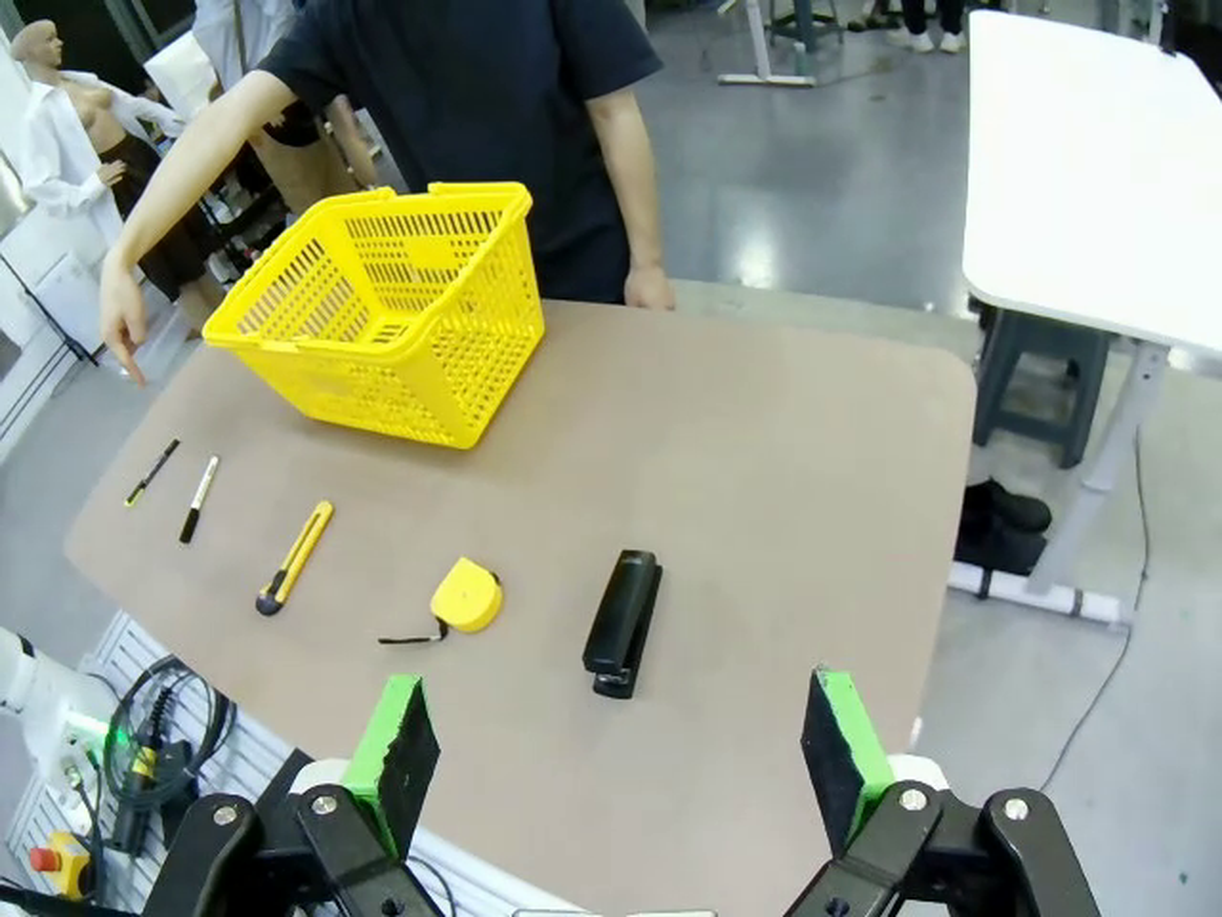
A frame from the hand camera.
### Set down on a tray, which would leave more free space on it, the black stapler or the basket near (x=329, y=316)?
The black stapler.

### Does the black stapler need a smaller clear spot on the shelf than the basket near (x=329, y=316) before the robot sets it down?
Yes.

